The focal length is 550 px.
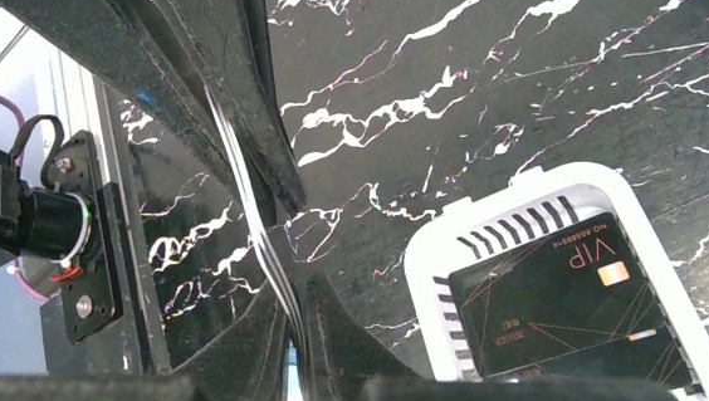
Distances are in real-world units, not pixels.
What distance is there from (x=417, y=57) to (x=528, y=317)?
0.17 meters

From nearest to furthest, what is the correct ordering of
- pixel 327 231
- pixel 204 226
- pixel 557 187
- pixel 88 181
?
pixel 557 187 < pixel 327 231 < pixel 204 226 < pixel 88 181

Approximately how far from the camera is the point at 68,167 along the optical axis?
1.682 ft

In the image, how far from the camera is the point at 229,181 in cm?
12.5

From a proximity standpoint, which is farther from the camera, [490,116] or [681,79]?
[490,116]

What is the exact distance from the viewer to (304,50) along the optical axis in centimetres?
39.8

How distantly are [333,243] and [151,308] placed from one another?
0.18m

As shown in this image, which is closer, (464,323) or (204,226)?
(464,323)

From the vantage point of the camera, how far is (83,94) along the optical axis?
54.0 centimetres

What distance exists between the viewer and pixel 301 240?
364 millimetres

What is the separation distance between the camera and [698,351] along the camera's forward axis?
0.21m

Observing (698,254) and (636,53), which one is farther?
(636,53)

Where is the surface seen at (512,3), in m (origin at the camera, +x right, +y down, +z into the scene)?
(0.090, -0.114, 0.325)

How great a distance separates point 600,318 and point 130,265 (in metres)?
0.36

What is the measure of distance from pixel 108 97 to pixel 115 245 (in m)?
0.15

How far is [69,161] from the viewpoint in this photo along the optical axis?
0.51 meters

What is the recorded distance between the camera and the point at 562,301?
26.5 cm

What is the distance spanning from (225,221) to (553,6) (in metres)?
0.26

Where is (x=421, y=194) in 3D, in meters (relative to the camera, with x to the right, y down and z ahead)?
(0.039, -0.004, 0.328)

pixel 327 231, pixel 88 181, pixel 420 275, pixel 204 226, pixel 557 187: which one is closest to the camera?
pixel 557 187

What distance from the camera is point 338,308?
114 millimetres

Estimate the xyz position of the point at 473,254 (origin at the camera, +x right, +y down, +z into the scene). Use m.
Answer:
(0.061, 0.028, 0.292)

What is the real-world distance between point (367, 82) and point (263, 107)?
256mm
